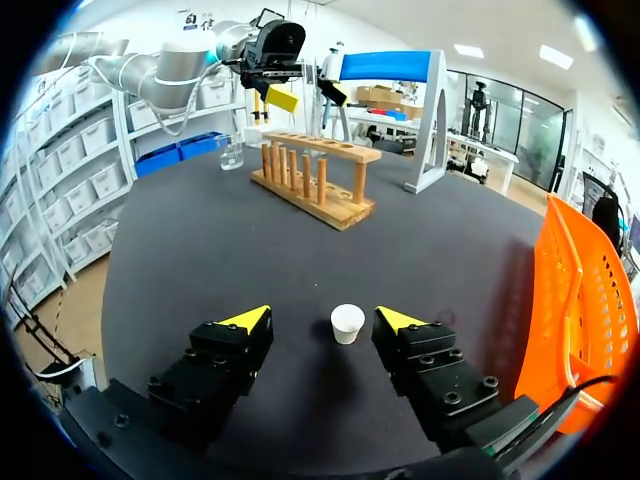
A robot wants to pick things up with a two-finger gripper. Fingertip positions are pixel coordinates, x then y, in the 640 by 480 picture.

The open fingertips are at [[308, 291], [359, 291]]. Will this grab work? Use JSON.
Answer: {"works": false, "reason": "misses"}

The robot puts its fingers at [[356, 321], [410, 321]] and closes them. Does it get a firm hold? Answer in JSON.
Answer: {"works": false, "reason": "finger_hits_object"}

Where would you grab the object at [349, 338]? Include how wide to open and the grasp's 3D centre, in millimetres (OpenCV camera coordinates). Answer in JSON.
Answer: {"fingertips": [[316, 327], [374, 335]], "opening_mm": 42, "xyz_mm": [15, 69, 137]}

